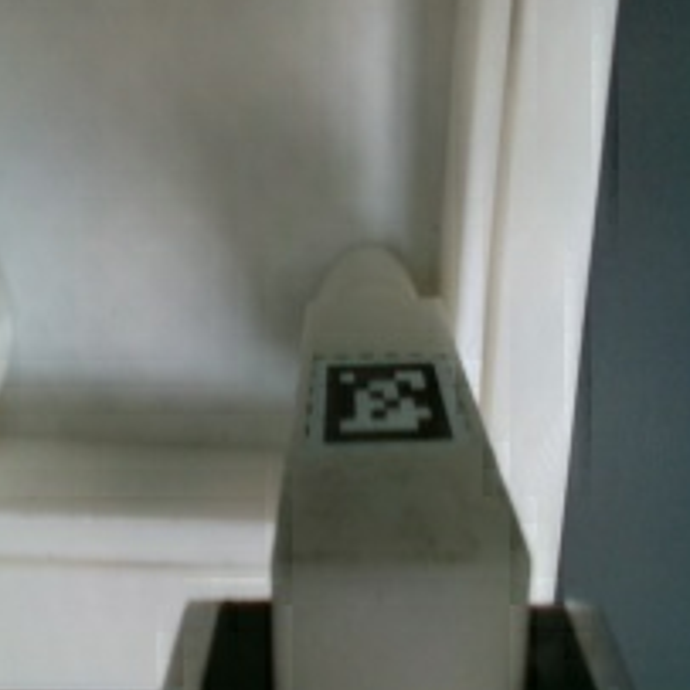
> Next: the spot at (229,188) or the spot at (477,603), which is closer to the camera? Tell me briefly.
It looks like the spot at (477,603) is nearer.
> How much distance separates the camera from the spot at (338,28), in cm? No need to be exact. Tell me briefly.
14 cm from the camera.
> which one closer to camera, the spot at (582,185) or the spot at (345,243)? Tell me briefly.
Should be the spot at (582,185).
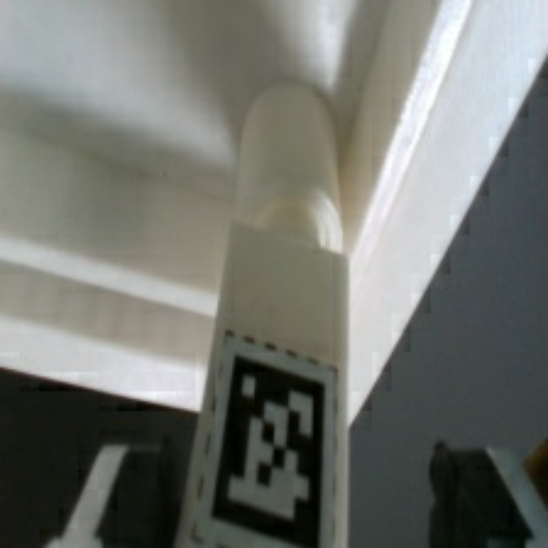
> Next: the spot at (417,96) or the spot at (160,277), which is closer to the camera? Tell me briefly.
It looks like the spot at (417,96) is nearer.
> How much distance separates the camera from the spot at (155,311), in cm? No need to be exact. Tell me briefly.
14 cm from the camera.
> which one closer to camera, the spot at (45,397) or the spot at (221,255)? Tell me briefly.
Should be the spot at (221,255).
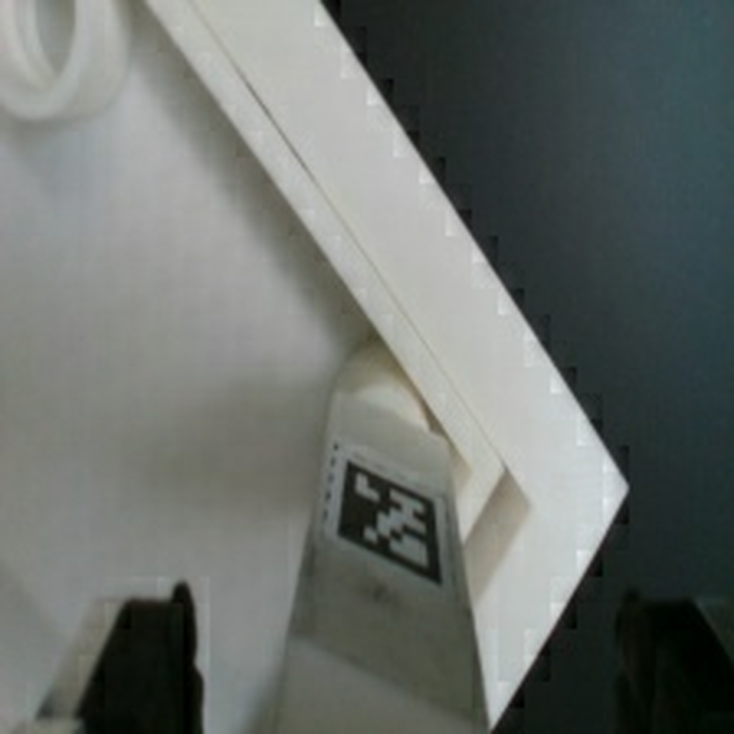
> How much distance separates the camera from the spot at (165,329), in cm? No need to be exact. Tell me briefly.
16 cm from the camera.
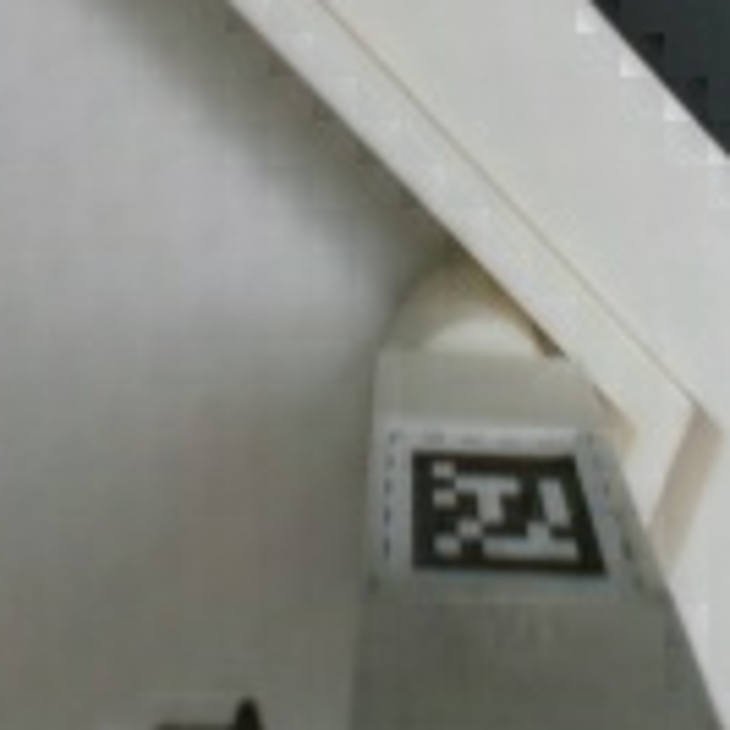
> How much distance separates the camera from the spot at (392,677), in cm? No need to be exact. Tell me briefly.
8 cm from the camera.
